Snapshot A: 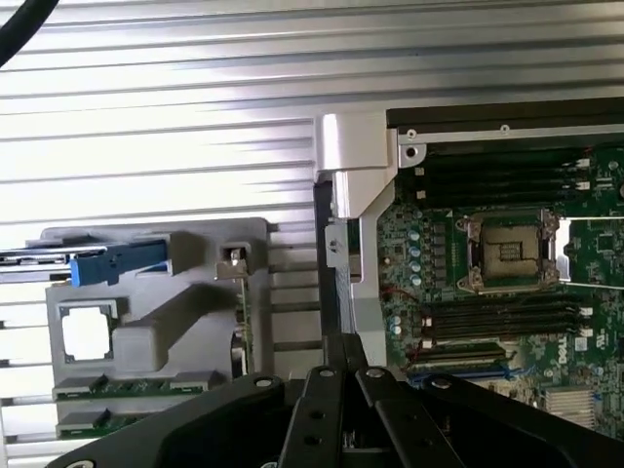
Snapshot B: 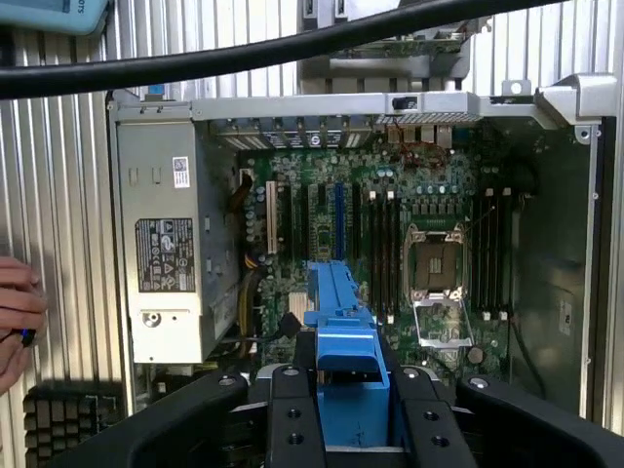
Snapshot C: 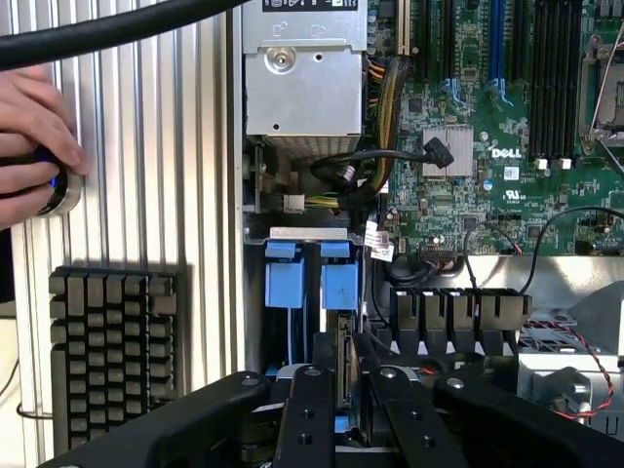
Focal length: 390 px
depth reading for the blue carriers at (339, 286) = 222 millimeters
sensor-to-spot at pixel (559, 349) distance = 287 millimeters
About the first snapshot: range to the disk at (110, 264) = 241 millimeters
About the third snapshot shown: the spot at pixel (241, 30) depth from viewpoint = 200 millimeters
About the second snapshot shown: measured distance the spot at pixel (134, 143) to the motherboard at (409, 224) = 311 millimeters
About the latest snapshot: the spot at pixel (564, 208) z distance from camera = 347 millimeters
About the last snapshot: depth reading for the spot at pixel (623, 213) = 344 millimeters
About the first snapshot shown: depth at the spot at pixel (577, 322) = 356 millimeters
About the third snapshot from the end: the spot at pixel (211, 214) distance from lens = 374 millimeters
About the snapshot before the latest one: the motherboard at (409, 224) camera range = 465 millimeters
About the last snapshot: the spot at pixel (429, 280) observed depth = 362 millimeters
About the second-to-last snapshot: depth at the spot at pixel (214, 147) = 371 millimeters
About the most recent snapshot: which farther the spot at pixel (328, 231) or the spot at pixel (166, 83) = The spot at pixel (166, 83)
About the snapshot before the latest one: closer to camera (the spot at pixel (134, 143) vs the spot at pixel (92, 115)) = The spot at pixel (134, 143)
